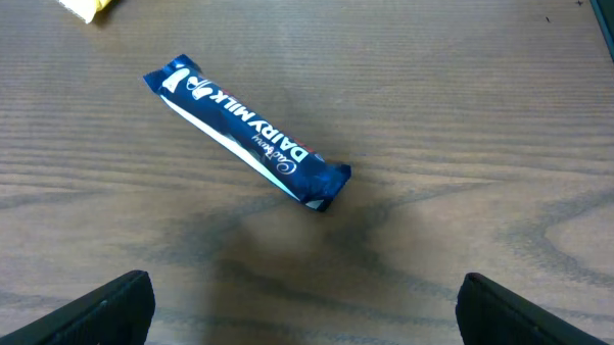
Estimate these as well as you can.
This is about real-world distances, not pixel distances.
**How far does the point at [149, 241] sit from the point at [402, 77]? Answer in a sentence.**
In the real scene, the point at [402, 77] and the point at [149, 241] are separated by 0.206 meters, point to point.

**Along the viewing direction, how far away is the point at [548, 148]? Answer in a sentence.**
The distance from the camera to the point at [548, 148] is 0.226 meters.

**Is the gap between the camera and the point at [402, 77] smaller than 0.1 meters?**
No

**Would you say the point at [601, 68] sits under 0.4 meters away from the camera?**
Yes

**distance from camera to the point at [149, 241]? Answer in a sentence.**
From the lens, the point at [149, 241] is about 0.196 meters away.

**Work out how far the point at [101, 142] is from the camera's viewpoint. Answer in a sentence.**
The camera sees the point at [101, 142] at a depth of 0.222 meters.

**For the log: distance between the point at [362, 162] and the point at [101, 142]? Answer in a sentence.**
As the crow flies, the point at [362, 162] to the point at [101, 142] is 0.176 meters.

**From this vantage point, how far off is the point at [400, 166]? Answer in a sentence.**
The point at [400, 166] lies at roughly 0.218 meters from the camera.

